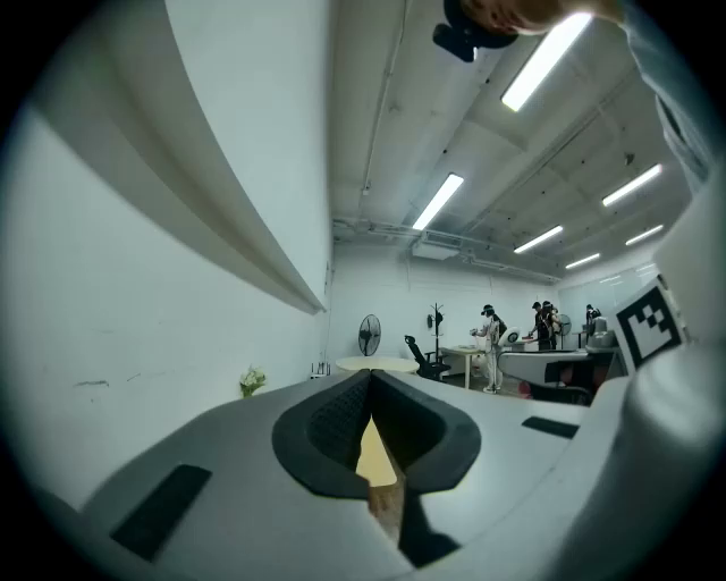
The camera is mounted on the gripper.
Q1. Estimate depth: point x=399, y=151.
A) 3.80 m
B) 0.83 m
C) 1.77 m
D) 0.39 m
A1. C

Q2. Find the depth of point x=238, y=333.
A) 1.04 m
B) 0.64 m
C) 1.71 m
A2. B

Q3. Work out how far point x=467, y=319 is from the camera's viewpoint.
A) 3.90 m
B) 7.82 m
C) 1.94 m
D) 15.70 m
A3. A

